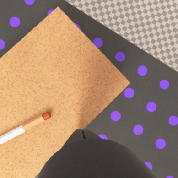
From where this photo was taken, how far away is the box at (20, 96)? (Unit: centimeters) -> about 15.6 centimeters
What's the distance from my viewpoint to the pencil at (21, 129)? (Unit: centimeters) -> about 14.9 centimeters
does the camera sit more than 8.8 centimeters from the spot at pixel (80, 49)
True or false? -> true
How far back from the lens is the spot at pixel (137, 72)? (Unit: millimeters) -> about 246 millimeters
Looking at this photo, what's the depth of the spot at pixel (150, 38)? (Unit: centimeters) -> about 97.3 centimeters
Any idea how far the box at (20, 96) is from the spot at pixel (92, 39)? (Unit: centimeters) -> about 15.8 centimeters
